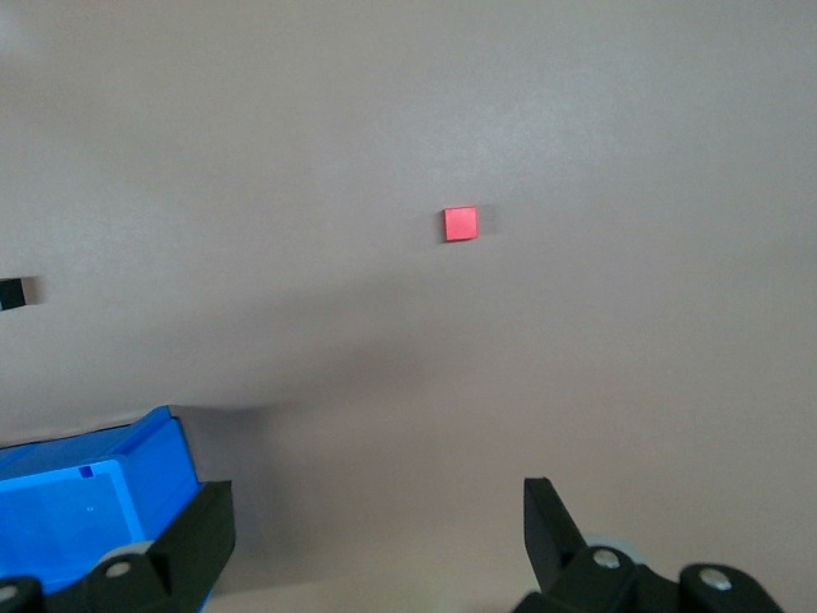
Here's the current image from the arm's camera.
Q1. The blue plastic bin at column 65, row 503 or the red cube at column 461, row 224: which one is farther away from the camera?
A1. The blue plastic bin

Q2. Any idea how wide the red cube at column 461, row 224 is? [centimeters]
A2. 3.7 cm

